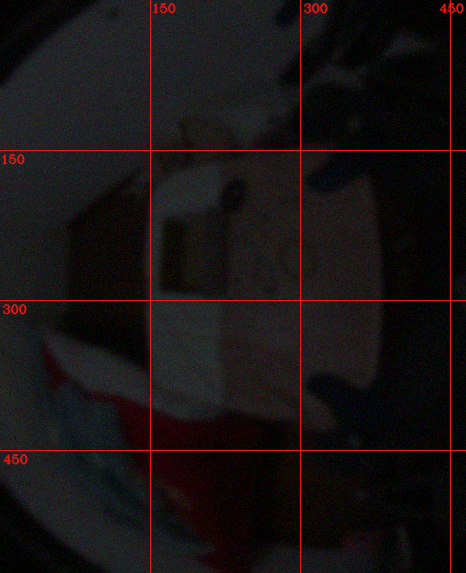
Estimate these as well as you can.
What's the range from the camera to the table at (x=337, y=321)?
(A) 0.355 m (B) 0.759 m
A
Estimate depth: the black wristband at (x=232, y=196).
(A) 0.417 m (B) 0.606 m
A
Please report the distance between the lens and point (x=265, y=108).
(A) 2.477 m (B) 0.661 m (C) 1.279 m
B
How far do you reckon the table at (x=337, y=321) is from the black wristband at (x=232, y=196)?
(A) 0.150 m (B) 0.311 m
B
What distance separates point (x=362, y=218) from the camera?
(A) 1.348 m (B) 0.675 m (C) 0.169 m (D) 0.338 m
D
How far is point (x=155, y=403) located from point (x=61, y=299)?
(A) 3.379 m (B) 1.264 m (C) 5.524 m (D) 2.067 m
D
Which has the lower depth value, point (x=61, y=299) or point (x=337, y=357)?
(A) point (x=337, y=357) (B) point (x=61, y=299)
A
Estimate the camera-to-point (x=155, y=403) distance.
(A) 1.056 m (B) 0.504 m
B
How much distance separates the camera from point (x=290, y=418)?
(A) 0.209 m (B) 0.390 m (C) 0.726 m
B
